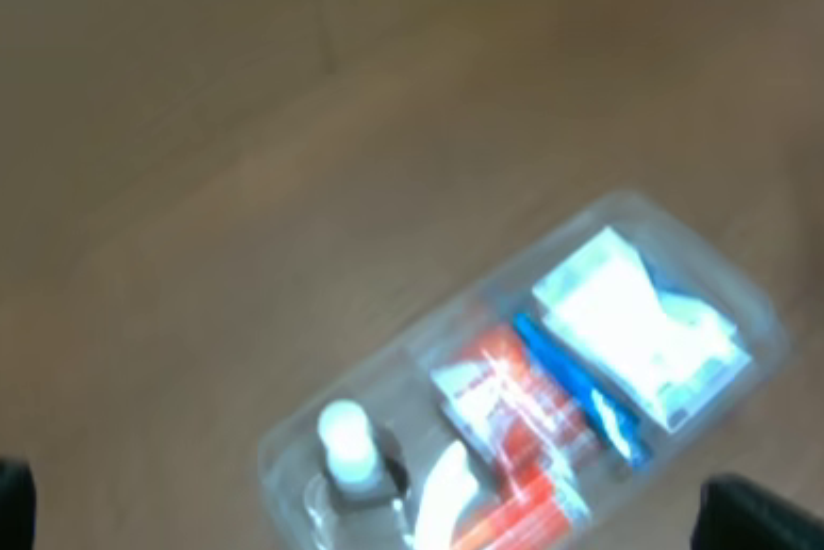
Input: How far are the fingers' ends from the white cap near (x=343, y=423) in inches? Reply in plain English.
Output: The distance separating the white cap near (x=343, y=423) from the fingertips is 12.2 inches.
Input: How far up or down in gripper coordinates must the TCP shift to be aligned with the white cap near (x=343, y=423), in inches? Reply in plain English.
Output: The TCP, moving up or down in the tool frame to center on the white cap near (x=343, y=423), needs to go 7.4 inches down.
